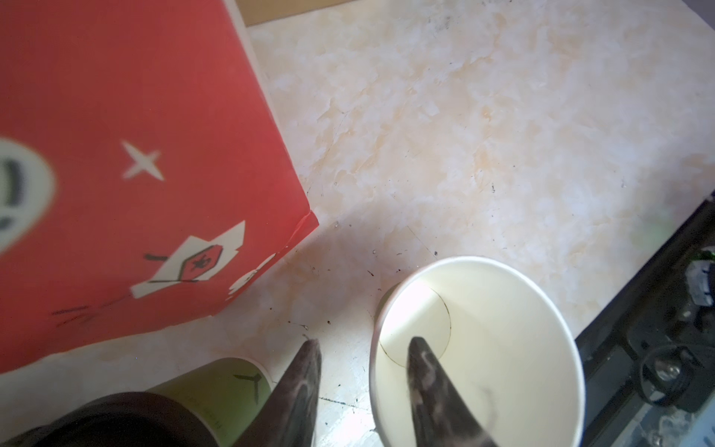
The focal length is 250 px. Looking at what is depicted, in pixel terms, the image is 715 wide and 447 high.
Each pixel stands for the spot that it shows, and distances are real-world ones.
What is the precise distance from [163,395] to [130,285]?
0.206 feet

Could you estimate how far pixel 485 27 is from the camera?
0.274m

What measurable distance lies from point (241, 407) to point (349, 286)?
102 millimetres

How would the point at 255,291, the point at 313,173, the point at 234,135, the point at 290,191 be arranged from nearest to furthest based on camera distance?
1. the point at 234,135
2. the point at 290,191
3. the point at 255,291
4. the point at 313,173

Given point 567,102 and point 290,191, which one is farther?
point 567,102

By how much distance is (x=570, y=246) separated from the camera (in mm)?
227

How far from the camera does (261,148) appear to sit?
0.250 ft

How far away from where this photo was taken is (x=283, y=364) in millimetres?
196

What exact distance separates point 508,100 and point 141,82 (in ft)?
0.979

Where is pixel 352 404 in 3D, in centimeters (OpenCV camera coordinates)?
(-0.7, 13.8, 19.3)

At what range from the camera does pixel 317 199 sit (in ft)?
0.738

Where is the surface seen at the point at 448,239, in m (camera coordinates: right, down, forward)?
(0.078, 0.022, 0.223)

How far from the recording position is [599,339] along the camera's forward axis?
0.690ft

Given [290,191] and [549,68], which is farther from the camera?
[549,68]

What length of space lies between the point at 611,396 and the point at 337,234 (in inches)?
9.97

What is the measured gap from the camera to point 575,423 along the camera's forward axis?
9.4 cm

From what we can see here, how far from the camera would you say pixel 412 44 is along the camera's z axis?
265 millimetres

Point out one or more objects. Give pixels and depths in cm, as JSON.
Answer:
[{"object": "lidded cup", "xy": [216, 390], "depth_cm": 13.0}]
